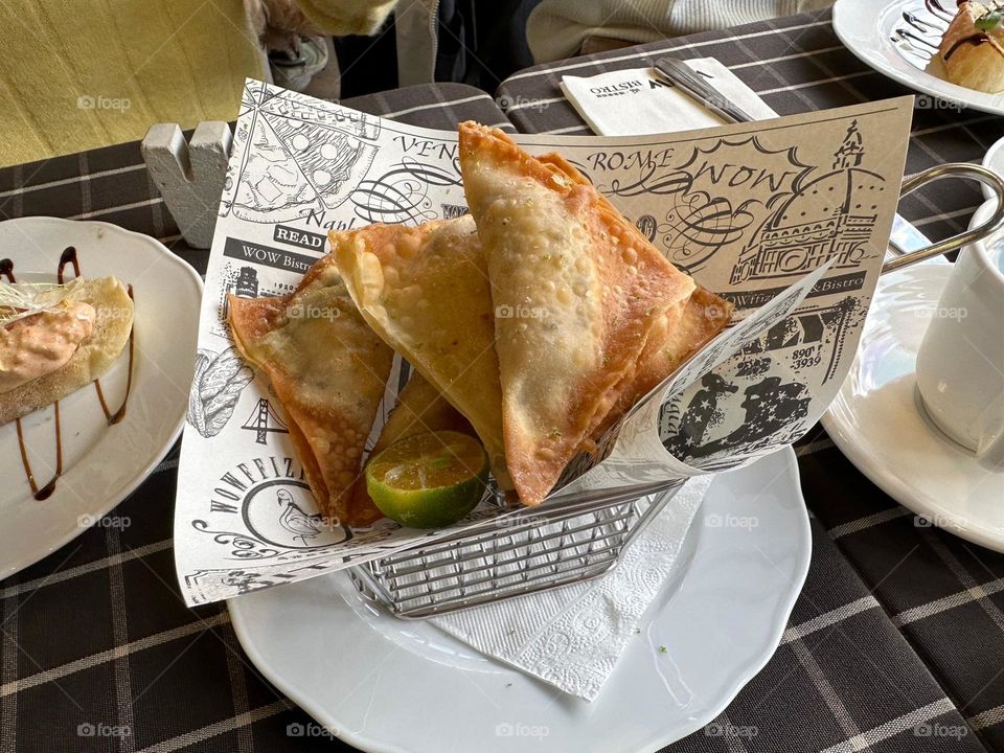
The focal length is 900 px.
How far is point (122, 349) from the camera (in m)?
0.34
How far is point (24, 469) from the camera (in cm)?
30.6
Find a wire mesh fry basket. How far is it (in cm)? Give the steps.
Pixel: (509, 556)
Edge pixels: (365, 594), (676, 491)
Size in pixels = √((676 − 365)² + (594 − 491)²) = 328 px
Actual size ≈ 10.1 cm
Distance = focal length × actual size ÷ size in pixels = 900 × 10.1 ÷ 328 = 27.7 cm
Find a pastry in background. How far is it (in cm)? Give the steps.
Pixel: (319, 380)
Edge pixels: (304, 275), (359, 524)
Size in pixels = √((359 − 304)² + (524 − 275)²) = 255 px
Actual size ≈ 8.7 cm
Distance = focal length × actual size ÷ size in pixels = 900 × 8.7 ÷ 255 = 30.7 cm
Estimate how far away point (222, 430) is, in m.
0.28
